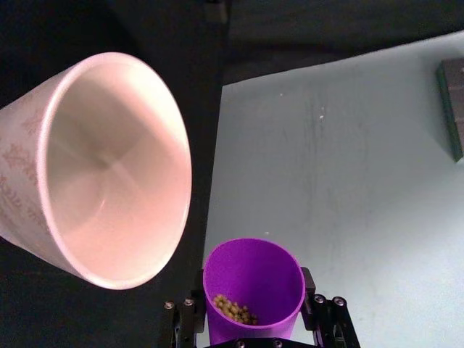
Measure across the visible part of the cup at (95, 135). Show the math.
True size: about 11.0 cm
Endpoints: (95, 55), (95, 284)
Apparent size = 284 - 55 = 229 px
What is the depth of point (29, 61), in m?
0.18
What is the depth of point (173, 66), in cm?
36.3
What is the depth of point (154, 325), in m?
0.31
